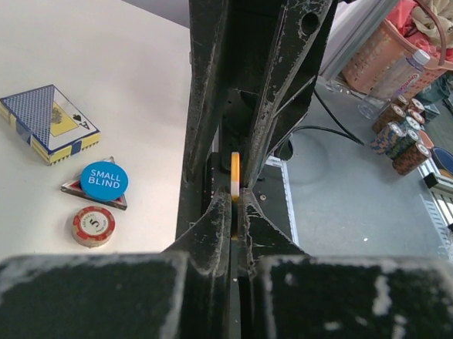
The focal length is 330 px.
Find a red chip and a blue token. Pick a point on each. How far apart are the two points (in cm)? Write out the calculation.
Red chip: pixel (93, 223), depth ≈ 33.2 cm
Blue token: pixel (104, 179), depth ≈ 36.6 cm
Gap in the image plane ≈ 4.3 cm
Depth gap = 36.6 − 33.2 = 3.4 cm
Total distance = √(gap in the image plane² + depth gap²) = √(4.3² + 3.4²) = 5.5 cm
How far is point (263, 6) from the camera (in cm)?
16.6
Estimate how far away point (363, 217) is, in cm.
55.6
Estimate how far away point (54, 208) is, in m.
0.337
